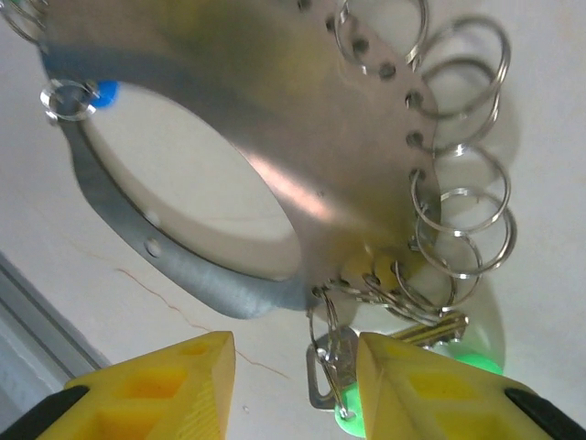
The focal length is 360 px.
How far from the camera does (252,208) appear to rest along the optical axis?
125mm

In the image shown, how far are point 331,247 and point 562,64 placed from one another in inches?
2.86

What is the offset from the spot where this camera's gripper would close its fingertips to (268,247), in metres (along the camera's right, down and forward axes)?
(-0.009, -0.024, 0.033)

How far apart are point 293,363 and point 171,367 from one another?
7.3cm

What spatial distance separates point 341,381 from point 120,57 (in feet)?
0.449

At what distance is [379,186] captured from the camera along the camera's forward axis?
102mm

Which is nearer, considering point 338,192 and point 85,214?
point 338,192

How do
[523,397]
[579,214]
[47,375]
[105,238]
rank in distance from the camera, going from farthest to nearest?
[47,375] → [105,238] → [579,214] → [523,397]

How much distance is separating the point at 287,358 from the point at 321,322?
2.4cm

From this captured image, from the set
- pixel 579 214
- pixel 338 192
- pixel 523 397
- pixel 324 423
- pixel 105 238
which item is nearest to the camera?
pixel 523 397

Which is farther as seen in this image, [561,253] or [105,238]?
[105,238]

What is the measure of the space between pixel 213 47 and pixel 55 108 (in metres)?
0.090

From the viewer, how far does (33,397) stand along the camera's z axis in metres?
0.256

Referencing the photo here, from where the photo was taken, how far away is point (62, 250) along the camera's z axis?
0.189 metres

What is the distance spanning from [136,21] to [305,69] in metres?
0.067

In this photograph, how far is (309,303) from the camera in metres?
0.124

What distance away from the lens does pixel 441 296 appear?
103 millimetres

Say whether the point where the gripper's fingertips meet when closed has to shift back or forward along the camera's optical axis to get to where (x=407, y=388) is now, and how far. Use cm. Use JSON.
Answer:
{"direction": "back", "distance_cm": 3.0}

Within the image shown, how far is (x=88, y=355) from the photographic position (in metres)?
0.208

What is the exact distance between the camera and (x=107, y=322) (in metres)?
0.188

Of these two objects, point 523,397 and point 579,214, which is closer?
point 523,397

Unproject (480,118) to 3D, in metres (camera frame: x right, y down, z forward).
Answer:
(0.046, -0.025, 0.087)

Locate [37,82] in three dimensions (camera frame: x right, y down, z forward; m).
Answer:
(-0.113, -0.062, 0.160)

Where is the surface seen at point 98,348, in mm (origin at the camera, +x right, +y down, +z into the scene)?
(-108, 72, 200)

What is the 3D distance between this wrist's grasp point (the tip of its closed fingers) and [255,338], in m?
0.052

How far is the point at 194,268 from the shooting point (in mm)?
145

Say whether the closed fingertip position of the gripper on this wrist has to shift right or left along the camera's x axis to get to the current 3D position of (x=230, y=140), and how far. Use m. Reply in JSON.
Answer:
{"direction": "left", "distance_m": 0.022}
